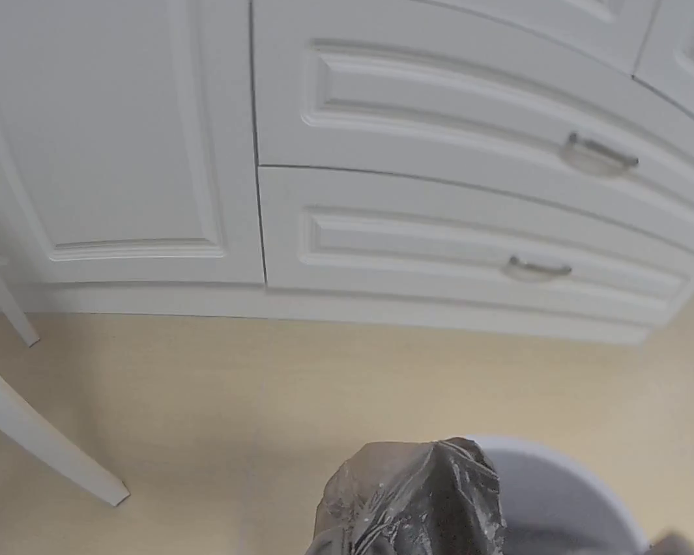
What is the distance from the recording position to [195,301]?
20.59 inches

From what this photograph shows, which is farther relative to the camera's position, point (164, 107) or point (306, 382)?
point (306, 382)

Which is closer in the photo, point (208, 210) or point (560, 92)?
point (560, 92)

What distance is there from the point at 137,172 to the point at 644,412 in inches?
35.47

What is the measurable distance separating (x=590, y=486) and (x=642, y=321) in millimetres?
594

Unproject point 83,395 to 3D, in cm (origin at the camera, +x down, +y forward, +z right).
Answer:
(15.6, 40.7, -40.2)

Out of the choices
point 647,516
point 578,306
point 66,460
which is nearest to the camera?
point 66,460

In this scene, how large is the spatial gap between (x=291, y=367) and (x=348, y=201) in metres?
0.250

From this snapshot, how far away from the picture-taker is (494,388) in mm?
488

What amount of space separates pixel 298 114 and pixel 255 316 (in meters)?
0.325

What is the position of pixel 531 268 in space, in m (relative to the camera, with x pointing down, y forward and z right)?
(-0.024, 0.465, 0.270)

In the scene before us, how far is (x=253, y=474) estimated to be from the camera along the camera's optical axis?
1.162 ft

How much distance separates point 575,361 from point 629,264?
0.680 ft

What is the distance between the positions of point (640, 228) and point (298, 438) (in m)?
0.583

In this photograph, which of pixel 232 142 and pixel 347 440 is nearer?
pixel 232 142

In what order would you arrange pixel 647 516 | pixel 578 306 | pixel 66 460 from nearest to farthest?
pixel 66 460, pixel 647 516, pixel 578 306

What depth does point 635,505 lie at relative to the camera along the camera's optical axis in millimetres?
334

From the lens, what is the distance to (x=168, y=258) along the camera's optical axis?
454 millimetres

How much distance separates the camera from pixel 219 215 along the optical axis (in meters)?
0.422

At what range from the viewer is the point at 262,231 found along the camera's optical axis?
44.5cm

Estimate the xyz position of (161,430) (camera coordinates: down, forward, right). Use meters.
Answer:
(0.193, 0.384, -0.252)

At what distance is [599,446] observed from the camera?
0.415 metres

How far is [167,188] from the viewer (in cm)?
39.2
